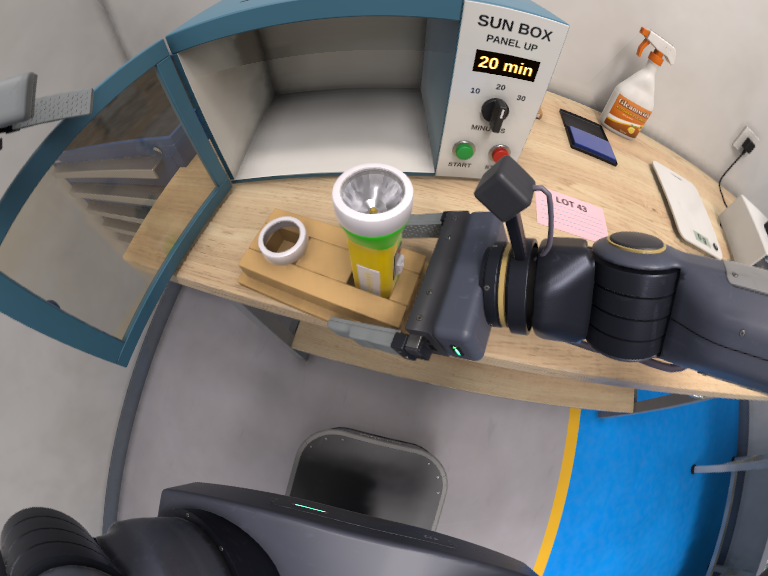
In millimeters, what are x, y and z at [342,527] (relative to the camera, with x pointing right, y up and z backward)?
(-42, -240, -236)

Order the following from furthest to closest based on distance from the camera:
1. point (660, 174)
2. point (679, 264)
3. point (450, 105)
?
point (660, 174)
point (450, 105)
point (679, 264)

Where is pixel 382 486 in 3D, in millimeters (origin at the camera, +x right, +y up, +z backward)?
(-4, -589, -768)

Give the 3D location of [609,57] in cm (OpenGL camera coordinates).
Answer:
(50.9, 52.0, -40.5)

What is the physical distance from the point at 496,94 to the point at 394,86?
291mm

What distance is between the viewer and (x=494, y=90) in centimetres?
26.0

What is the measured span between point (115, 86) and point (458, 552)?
56.5 cm

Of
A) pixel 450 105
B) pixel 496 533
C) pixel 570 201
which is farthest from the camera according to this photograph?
pixel 496 533

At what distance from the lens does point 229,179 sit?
40.1 cm

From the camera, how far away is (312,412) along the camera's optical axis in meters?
1.092

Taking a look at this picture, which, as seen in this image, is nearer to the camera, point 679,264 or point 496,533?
point 679,264

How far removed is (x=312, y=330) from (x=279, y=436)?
480 millimetres

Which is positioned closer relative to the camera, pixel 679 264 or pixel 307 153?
pixel 679 264

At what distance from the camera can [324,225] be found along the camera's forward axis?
31.2cm

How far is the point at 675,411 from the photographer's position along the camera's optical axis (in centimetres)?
101.0

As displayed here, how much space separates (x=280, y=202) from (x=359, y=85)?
296mm

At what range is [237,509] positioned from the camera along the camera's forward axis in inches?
9.05

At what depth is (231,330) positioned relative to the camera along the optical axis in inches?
48.31

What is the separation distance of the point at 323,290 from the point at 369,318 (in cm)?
5.1

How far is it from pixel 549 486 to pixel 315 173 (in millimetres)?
1370

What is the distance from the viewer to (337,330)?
25.6cm

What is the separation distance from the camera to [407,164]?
1.272 feet

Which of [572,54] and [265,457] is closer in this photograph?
[572,54]
